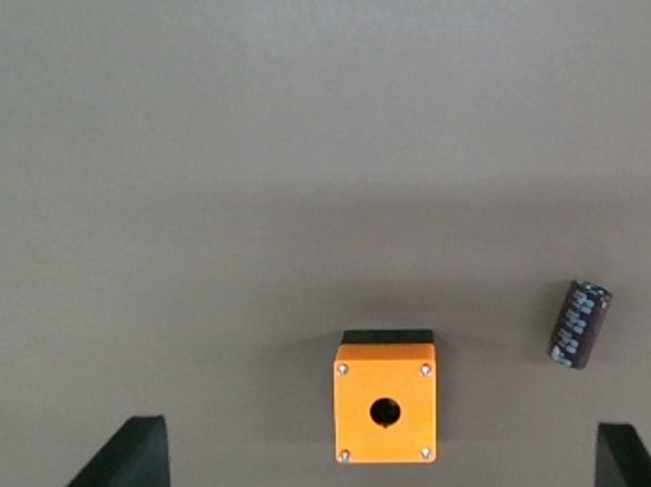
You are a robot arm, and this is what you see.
- Give me the side offset to the orange cube at (385, 401), measured from the fingertips. [cm]
- 2.3 cm to the left.
- Along the approach axis only, how far from the fingertips to the orange cube at (385, 401) (cm)?
- Around 36.0 cm.
